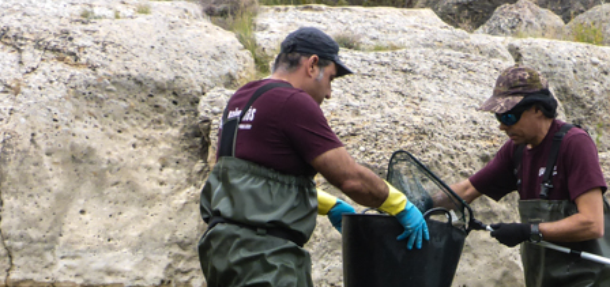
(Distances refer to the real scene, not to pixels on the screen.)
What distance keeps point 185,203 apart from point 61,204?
3.17ft

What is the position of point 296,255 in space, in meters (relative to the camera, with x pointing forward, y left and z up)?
(4.76, 0.04, -0.49)

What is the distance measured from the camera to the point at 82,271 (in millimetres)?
8825

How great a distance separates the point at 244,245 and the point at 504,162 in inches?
63.4

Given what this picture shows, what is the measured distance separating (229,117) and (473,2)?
504 inches

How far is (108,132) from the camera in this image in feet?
30.4

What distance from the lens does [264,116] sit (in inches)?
184

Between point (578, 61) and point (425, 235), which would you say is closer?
point (425, 235)

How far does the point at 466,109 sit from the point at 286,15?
9.44 feet

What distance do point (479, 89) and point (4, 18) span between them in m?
4.23

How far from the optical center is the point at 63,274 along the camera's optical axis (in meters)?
8.81

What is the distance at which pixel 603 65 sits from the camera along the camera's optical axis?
10797 mm

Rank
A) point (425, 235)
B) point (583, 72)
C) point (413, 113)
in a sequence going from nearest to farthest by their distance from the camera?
point (425, 235) → point (413, 113) → point (583, 72)

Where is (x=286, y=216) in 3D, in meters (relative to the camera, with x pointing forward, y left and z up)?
(4.71, 0.07, -0.32)

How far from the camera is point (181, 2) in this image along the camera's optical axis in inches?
440

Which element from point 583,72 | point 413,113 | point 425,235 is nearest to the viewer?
point 425,235

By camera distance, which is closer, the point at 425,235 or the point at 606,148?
the point at 425,235

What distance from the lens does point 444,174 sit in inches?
332

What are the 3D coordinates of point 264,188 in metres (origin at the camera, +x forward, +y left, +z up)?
(4.71, 0.17, -0.19)

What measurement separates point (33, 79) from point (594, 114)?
205 inches

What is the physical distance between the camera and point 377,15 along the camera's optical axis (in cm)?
1151

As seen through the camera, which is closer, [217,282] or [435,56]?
[217,282]

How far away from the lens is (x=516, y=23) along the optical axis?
14.2m
